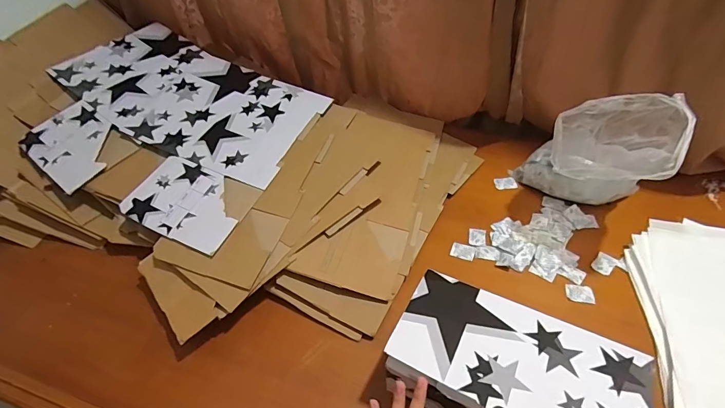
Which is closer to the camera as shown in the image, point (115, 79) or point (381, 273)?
point (381, 273)

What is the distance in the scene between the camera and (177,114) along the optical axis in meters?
0.810

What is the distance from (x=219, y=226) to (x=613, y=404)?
23.04 inches

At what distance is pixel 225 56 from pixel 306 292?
76.5cm

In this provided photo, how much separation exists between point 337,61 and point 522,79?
42.7cm

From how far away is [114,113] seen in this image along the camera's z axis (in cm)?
81.2

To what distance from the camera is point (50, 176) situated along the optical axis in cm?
74.6

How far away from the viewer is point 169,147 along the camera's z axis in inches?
29.71

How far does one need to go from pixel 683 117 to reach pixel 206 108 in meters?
0.812

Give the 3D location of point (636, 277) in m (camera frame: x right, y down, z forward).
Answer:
(0.440, 0.117, 0.626)

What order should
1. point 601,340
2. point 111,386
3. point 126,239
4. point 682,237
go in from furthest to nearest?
point 126,239 → point 682,237 → point 111,386 → point 601,340

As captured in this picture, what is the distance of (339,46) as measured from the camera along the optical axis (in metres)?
0.908

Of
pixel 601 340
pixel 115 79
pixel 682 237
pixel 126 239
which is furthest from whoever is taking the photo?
pixel 115 79

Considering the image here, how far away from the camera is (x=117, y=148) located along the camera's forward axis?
764 millimetres

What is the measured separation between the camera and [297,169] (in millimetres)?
728

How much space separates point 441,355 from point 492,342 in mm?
68

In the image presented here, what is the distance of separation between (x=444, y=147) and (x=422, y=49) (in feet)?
0.673

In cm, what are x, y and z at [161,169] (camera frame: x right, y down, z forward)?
(-36.8, -6.4, 71.7)

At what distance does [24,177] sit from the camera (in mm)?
741

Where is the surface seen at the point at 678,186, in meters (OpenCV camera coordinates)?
(0.614, -0.033, 0.759)

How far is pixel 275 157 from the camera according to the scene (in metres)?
0.742

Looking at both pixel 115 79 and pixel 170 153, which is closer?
pixel 170 153

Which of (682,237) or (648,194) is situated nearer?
(682,237)
